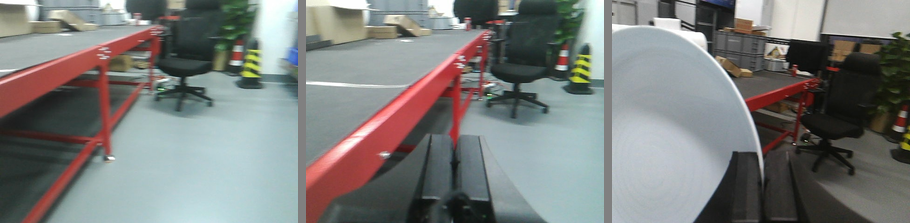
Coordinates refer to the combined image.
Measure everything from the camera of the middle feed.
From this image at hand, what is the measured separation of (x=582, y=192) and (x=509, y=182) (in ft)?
5.144

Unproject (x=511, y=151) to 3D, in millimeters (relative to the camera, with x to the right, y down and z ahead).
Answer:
(470, 389, 1779)

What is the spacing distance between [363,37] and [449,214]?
1.915m

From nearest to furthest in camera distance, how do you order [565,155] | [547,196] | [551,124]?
[547,196] → [565,155] → [551,124]

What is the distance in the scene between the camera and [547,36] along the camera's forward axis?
8.036 feet

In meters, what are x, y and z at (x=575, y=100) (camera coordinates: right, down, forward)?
(1.465, -0.009, 2.706)

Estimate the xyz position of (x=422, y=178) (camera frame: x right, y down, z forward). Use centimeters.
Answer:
(-1.0, 2.9, 8.5)

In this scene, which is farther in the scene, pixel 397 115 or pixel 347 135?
pixel 397 115

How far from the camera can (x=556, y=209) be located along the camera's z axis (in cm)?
124.7

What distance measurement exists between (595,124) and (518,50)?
1.071m

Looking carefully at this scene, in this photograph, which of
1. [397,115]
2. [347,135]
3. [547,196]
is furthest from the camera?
[547,196]

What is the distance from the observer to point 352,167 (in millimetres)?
381

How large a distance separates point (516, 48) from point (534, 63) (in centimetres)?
25.4

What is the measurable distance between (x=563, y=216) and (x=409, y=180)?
4.601 feet

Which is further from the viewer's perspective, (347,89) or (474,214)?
(347,89)

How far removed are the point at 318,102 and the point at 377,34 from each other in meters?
1.563

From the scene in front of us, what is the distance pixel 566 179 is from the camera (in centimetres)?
146.5

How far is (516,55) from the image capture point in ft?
8.593

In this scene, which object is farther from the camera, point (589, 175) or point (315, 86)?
point (589, 175)

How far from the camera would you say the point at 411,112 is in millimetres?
637

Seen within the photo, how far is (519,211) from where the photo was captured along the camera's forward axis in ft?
0.222

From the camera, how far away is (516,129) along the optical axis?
209.2cm

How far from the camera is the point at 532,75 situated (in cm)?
218.7
